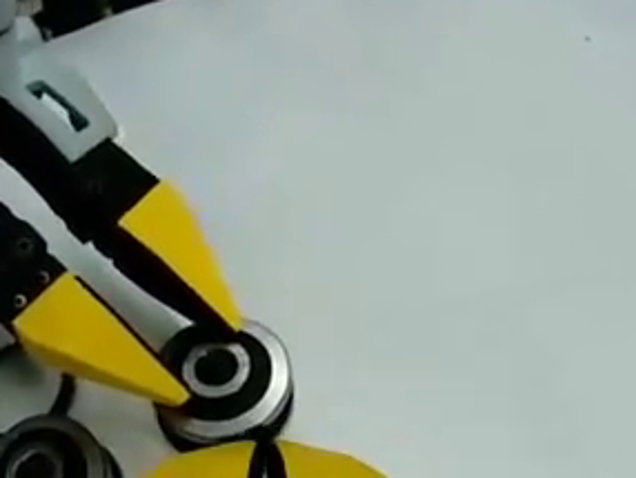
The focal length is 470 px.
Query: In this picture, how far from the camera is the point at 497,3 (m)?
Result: 0.486 metres
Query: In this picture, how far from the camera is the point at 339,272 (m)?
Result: 0.185 metres
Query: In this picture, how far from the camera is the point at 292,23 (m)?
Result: 0.430 metres
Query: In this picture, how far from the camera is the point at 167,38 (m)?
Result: 0.421 metres
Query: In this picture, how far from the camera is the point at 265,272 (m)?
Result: 0.186 metres
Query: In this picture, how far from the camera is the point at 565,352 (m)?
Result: 0.151 metres
